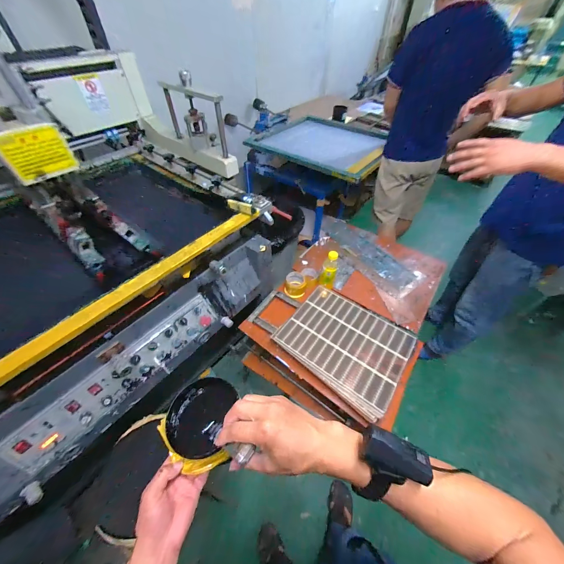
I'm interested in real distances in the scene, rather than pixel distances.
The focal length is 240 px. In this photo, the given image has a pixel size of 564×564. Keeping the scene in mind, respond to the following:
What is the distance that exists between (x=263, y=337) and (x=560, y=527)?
172.9 centimetres

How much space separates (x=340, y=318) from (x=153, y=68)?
5.857 ft

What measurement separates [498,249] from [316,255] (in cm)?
80.0

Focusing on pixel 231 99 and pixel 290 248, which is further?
pixel 231 99

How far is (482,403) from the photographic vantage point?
1.469m

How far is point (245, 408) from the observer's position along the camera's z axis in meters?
0.316

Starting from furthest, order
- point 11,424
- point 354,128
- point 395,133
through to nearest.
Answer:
point 354,128 → point 395,133 → point 11,424

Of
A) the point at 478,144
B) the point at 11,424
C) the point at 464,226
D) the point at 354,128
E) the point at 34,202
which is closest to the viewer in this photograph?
the point at 11,424

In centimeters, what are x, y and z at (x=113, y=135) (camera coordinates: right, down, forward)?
(-76.0, -66.0, 110.1)

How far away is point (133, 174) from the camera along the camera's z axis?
1.257 meters

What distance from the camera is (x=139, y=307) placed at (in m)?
0.707

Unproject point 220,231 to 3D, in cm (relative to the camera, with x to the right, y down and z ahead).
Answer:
(-19.2, -15.8, 76.1)

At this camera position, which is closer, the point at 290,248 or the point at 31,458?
the point at 31,458

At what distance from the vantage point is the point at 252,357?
4.065 feet

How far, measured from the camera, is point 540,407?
131.9cm

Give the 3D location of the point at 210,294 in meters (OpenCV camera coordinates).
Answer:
(-0.262, 0.047, 0.901)

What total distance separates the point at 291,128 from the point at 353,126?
0.548 m

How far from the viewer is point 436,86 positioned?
4.013 ft

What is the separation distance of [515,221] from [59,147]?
1.549 meters

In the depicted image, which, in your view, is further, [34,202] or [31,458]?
[34,202]

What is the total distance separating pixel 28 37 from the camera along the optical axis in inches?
43.75

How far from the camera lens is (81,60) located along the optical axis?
2.999 ft

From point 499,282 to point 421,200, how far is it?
84.9 centimetres
